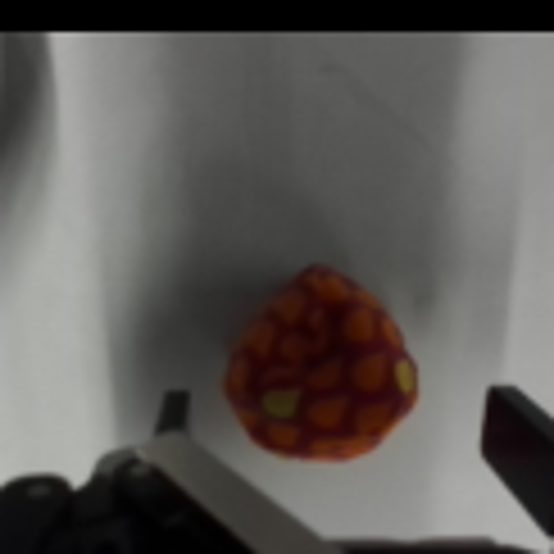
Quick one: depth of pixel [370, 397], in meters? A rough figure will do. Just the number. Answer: 0.17
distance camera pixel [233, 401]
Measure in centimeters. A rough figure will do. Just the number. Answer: 17
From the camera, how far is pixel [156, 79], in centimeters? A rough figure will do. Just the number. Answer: 20
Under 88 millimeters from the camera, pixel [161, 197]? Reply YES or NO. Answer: NO
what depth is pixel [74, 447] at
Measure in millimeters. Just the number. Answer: 217
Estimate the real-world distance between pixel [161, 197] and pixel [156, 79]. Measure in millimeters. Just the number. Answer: 41
